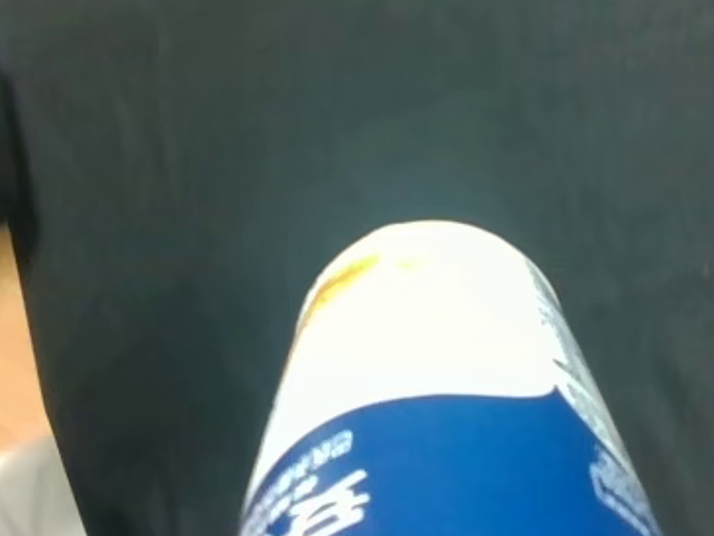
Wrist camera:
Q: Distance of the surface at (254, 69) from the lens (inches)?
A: Roughly 19.7 inches from the viewpoint.
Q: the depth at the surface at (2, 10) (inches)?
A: Somewhere near 21.3 inches.
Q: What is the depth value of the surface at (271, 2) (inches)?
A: About 19.9 inches.
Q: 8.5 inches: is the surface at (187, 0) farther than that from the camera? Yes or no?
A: Yes
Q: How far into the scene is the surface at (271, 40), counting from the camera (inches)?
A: Its depth is about 19.8 inches.
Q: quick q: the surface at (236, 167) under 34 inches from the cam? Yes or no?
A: Yes
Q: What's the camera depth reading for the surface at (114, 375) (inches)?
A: I'd estimate 19.1 inches.
